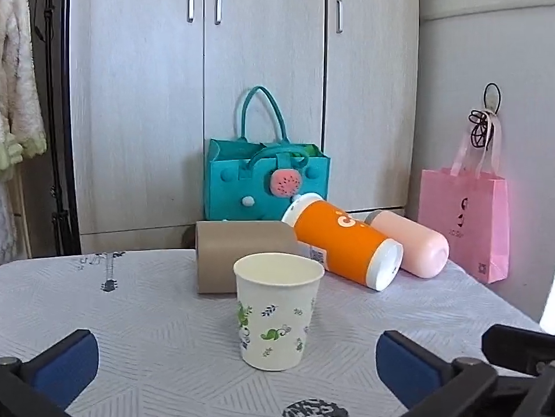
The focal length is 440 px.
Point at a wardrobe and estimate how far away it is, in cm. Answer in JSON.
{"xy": [245, 48], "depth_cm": 106.0}
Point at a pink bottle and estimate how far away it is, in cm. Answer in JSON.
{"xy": [414, 243], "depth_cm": 48.7}
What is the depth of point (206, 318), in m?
0.407
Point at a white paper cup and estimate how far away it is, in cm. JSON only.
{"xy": [277, 319], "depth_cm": 31.4}
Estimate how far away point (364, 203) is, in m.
1.330
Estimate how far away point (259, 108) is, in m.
1.115
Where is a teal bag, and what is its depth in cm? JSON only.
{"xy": [265, 179], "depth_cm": 97.4}
